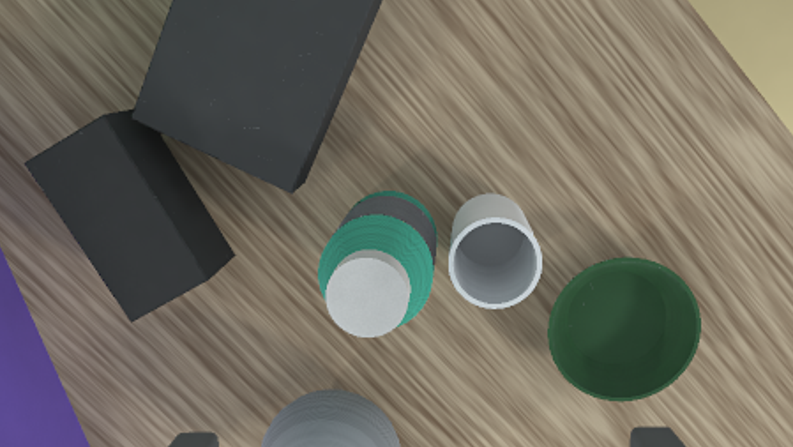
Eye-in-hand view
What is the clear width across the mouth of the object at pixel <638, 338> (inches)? About 2.6in
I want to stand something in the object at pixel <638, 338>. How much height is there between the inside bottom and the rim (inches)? About 0.8in
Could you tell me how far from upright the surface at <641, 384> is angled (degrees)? About 24°
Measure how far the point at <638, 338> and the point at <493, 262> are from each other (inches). About 3.1in
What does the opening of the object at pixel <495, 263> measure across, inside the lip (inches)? About 1.3in
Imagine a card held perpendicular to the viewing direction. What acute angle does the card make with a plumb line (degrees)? About 78°
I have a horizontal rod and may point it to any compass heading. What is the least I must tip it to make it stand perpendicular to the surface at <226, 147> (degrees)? About 90°
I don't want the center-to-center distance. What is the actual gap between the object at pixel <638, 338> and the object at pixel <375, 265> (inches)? About 2.3in
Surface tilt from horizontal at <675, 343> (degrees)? About 61°
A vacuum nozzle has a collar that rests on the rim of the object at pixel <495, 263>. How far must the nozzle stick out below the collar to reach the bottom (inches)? About 2.3in
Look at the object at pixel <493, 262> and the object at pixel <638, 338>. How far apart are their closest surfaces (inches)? About 0.8in
